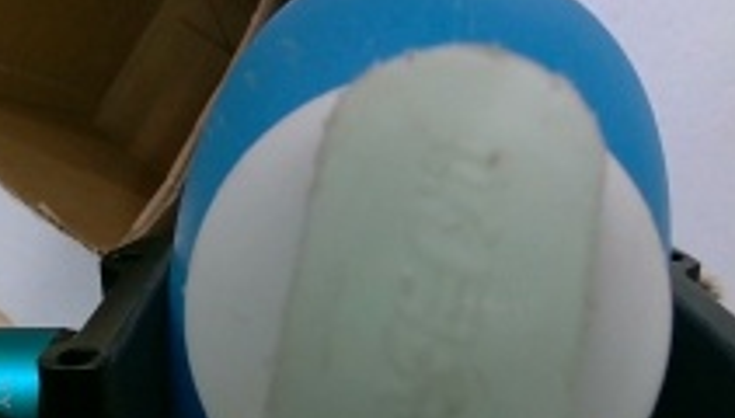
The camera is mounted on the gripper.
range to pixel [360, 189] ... 7 cm
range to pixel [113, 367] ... 7 cm
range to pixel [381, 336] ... 7 cm
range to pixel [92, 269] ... 40 cm
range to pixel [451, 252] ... 7 cm
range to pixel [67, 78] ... 34 cm
